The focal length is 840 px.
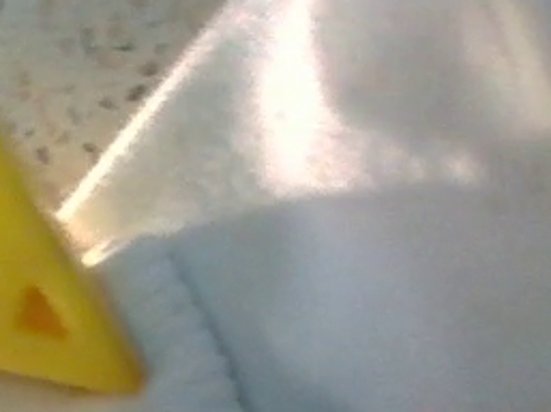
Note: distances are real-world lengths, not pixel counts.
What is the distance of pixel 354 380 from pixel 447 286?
15 mm

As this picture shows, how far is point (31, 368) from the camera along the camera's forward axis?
0.271ft

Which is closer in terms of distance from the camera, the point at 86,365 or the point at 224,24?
the point at 86,365

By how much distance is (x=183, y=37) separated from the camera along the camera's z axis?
114mm

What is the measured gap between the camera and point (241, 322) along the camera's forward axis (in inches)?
3.97

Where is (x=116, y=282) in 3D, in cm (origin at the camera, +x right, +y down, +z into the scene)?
(-1.9, 0.9, 9.9)

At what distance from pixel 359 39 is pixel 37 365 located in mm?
50

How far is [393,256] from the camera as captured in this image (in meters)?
0.094

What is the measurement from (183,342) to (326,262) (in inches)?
0.76

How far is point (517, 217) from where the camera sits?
0.291 ft

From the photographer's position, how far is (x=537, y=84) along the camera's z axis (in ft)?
0.285

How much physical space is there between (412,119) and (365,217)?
0.012 metres

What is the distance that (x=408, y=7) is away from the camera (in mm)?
94

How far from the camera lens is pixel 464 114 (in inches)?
3.59

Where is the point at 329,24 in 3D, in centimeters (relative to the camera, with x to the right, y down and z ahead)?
(0.6, -2.0, 9.8)

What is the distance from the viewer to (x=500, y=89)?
8.9 centimetres

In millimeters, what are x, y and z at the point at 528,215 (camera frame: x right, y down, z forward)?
(26, 1, 88)

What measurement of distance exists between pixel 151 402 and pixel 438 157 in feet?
0.136
